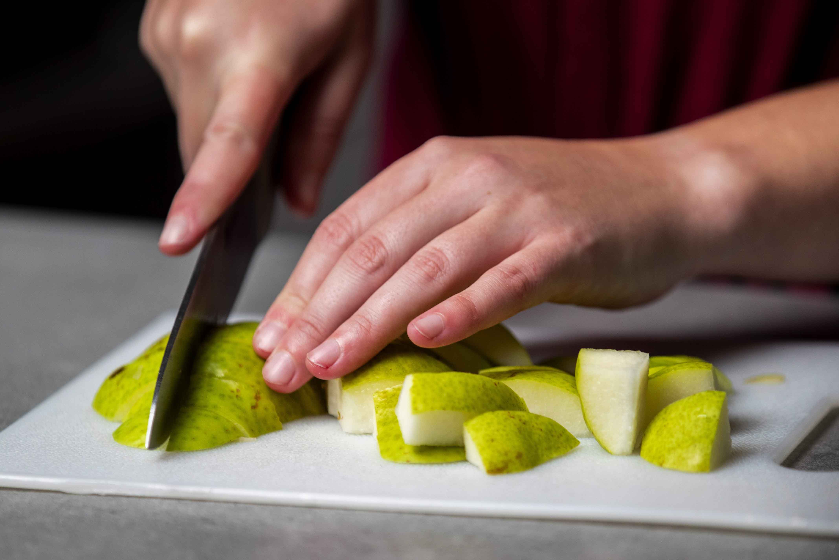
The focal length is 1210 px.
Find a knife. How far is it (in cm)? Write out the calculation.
Pixel: (209, 295)
Opposite edges: (146, 446), (267, 164)
Span in the image = sqrt((267 - 146)**2 + (446 - 164)**2) = 307 px
Real span ~ 12.2 cm
Depth = focal length * real span / span in the image = 1210 * 12.2 / 307 = 48.1 cm
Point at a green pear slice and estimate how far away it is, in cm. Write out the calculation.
Pixel: (448, 405)
Opposite edges: (396, 416), (513, 391)
Span in the image = sqrt((513 - 396)**2 + (416 - 391)**2) = 120 px
Real span ~ 3.9 cm
Depth = focal length * real span / span in the image = 1210 * 3.9 / 120 = 39.3 cm
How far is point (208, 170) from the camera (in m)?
0.51
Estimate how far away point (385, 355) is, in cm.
43.5
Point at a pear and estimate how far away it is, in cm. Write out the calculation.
Pixel: (208, 396)
Opposite edges: (94, 403), (317, 388)
Span in the image = sqrt((317 - 94)**2 + (403 - 388)**2) = 224 px
Real span ~ 8.0 cm
Depth = focal length * real span / span in the image = 1210 * 8.0 / 224 = 43.2 cm
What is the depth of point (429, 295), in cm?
44.1
